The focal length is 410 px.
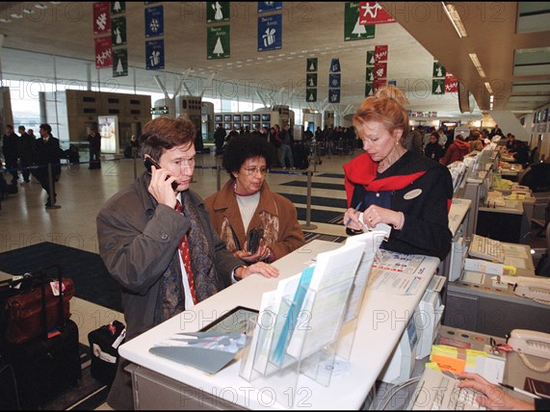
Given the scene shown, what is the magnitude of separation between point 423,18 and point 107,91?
20.7m

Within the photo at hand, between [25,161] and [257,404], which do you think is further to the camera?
[25,161]

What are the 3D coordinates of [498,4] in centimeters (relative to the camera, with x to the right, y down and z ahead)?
(195, -176, 360)

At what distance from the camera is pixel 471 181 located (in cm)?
505

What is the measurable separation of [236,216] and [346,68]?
69.3 feet

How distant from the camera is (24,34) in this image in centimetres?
1280

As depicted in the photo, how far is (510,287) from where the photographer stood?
113 inches

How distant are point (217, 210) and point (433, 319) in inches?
67.9

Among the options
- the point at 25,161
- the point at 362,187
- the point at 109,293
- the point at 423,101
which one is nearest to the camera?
the point at 362,187

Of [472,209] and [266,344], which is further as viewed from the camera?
[472,209]

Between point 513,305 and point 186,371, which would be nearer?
point 186,371

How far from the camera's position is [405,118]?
2.24 meters

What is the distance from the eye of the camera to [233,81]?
28.1 metres

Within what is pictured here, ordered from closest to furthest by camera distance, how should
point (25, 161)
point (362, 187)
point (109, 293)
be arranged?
point (362, 187) < point (25, 161) < point (109, 293)

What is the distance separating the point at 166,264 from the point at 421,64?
21.8 m

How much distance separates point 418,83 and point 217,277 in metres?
29.1

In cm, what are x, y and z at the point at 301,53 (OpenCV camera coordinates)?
(109, -640, 1728)

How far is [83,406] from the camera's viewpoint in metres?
2.33

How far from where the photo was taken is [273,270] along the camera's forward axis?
193cm

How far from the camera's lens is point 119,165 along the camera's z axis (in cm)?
1902

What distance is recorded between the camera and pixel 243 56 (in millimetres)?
17999

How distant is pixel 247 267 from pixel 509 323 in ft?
6.00

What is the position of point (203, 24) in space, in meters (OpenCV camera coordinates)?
(-2.17, -5.54, 12.56)
